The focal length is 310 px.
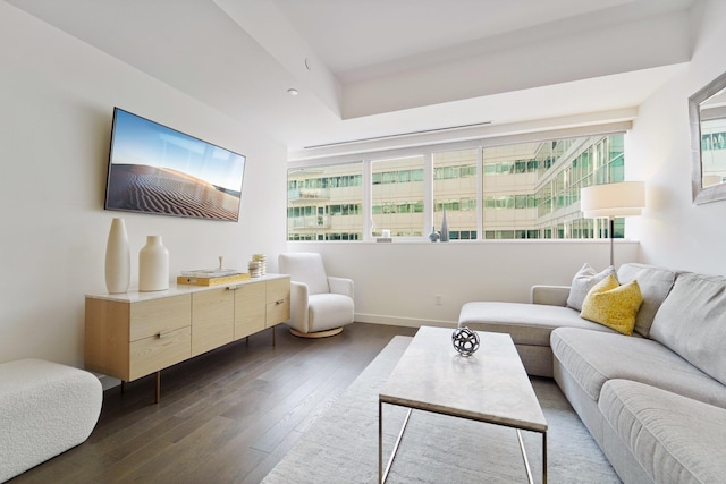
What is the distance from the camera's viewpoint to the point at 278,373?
7.79 ft

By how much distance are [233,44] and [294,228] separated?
2776mm

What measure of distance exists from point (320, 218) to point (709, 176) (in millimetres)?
3778

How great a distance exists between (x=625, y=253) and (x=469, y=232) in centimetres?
150

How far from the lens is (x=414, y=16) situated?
228cm

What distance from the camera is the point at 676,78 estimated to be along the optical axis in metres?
2.37

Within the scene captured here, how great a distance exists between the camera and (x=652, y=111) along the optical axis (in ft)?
8.89

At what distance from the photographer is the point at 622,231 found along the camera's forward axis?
10.6 ft

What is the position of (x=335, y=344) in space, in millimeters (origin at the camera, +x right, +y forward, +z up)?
(-279, 3070, -1026)

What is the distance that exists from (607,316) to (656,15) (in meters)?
2.22

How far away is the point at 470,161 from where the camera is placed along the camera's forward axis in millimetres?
3760

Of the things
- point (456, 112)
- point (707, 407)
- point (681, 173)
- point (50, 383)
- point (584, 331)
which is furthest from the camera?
point (456, 112)

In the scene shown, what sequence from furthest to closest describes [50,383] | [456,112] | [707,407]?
[456,112]
[50,383]
[707,407]

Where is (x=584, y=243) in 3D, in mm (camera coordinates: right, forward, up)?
(2275, 3135, -12)

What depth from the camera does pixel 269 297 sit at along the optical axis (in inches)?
114

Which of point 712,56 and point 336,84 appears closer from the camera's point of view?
point 712,56

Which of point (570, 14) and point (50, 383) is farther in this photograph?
point (570, 14)

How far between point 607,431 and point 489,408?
2.33 ft

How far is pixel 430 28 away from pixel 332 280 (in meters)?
2.74

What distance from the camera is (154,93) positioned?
239cm

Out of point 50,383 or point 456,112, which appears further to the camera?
point 456,112

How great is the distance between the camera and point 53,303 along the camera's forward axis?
183cm

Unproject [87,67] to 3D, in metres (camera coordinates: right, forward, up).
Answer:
(-1.78, 1.98, 1.13)
